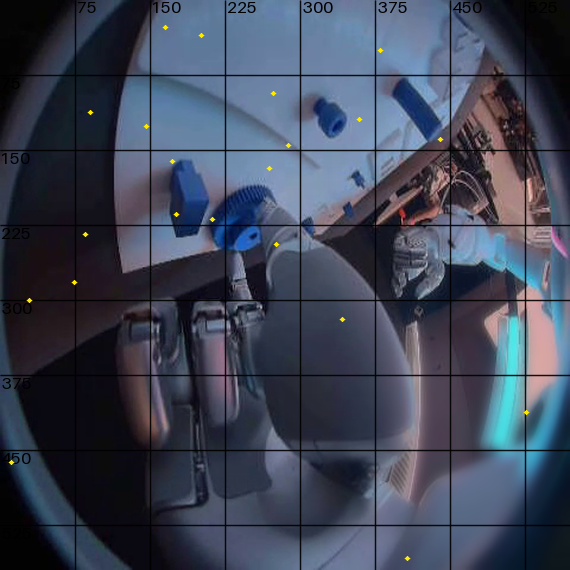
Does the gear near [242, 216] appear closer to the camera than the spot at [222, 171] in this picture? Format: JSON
{"answer": false}

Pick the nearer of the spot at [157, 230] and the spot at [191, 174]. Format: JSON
{"answer": "spot at [191, 174]"}

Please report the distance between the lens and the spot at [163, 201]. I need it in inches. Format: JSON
{"answer_in": 2.8}

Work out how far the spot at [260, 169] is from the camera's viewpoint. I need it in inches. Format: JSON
{"answer_in": 3.9}

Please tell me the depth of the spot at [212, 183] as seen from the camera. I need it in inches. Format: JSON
{"answer_in": 3.3}

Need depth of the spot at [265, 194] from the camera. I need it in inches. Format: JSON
{"answer_in": 4.5}

